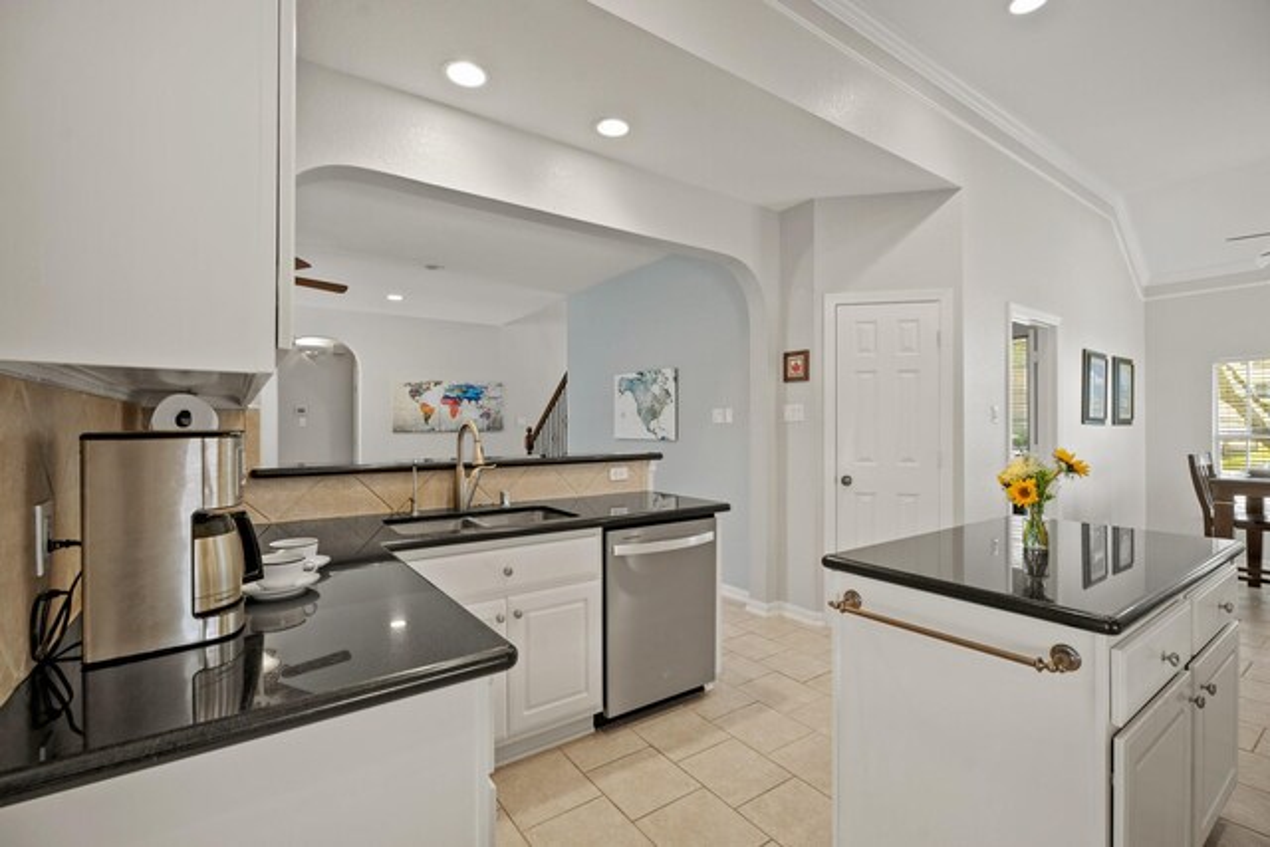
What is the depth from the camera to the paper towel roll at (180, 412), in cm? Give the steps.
Opposite edges: (150, 419), (219, 419)
Physical size across the view: about 14.6 cm
Size in pixels = 219 - 150 = 69 px
Focal length: about 600 px
Distance from the camera = focal length * physical size / size in pixels = 600 * 14.6 / 69 = 127.0 cm
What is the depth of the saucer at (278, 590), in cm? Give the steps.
Opposite edges: (244, 594), (320, 579)
Physical size across the view: about 17.7 cm
Size in pixels = sqrt((320 - 244)^2 + (594 - 579)^2) = 77 px
Distance from the camera = focal length * physical size / size in pixels = 600 * 17.7 / 77 = 137.9 cm
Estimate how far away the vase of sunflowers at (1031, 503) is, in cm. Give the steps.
Opposite edges: (1081, 458), (1028, 574)
Physical size across the view: about 34.2 cm
Size in pixels = sqrt((1081 - 1028)^2 + (574 - 458)^2) = 128 px
Distance from the camera = focal length * physical size / size in pixels = 600 * 34.2 / 128 = 160.3 cm
